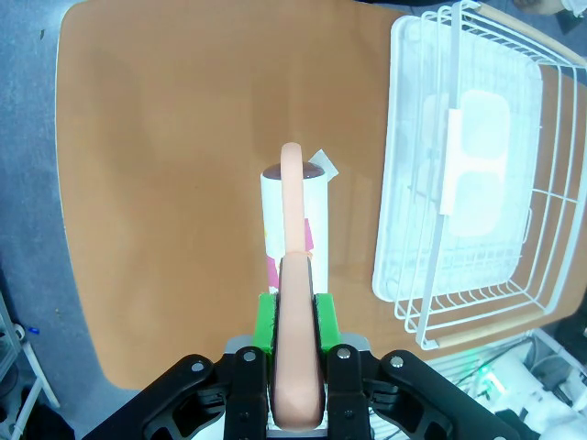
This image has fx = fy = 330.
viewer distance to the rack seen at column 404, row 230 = 472 mm
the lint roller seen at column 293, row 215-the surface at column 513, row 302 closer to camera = the lint roller seen at column 293, row 215
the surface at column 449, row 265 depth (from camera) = 511 mm
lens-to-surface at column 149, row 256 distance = 419 mm
